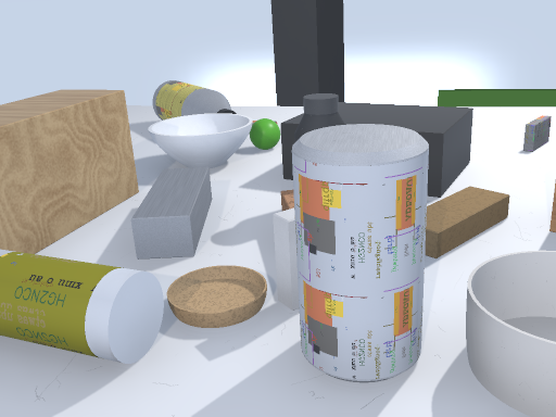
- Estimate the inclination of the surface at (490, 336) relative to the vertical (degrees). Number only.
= 1
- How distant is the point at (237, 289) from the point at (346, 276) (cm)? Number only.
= 13.6
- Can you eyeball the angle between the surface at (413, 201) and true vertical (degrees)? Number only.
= 0
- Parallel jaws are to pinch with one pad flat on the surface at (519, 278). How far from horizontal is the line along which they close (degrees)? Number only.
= 2
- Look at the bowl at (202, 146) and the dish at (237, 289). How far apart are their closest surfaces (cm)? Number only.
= 25.2
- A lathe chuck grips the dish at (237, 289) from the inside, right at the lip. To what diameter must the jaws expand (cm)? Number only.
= 6.3
